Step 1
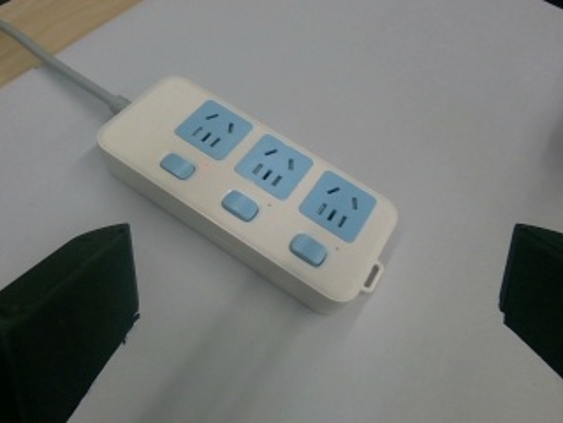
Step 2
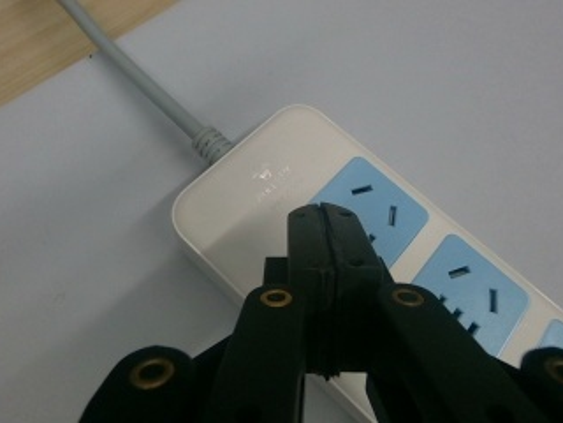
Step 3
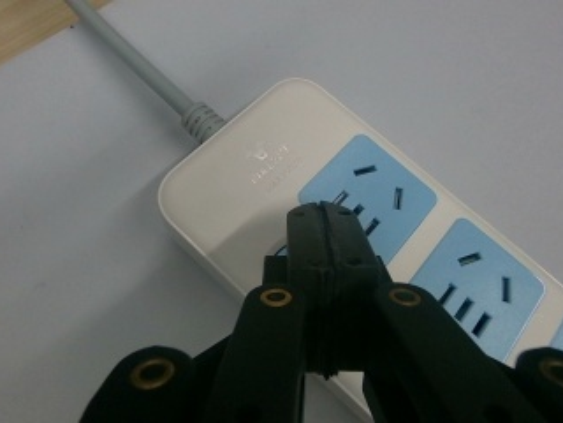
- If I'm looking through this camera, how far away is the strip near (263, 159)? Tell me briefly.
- Roughly 120 millimetres from the viewpoint.
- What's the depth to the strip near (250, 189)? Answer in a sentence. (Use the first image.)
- It's about 205 millimetres away.
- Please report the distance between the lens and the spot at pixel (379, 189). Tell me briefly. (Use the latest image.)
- Looks like 121 millimetres.
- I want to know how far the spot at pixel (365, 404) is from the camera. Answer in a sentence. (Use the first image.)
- Its depth is about 190 millimetres.
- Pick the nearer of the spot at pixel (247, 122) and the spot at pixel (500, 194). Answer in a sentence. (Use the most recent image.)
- That's the spot at pixel (247, 122).
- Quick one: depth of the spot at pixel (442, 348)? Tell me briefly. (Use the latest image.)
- Around 59 millimetres.
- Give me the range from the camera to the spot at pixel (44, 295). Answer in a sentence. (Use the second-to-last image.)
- I'd say 135 millimetres.
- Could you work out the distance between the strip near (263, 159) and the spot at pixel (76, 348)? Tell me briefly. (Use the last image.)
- Just about 84 millimetres.
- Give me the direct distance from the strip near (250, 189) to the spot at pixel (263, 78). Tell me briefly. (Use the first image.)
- Close to 121 millimetres.
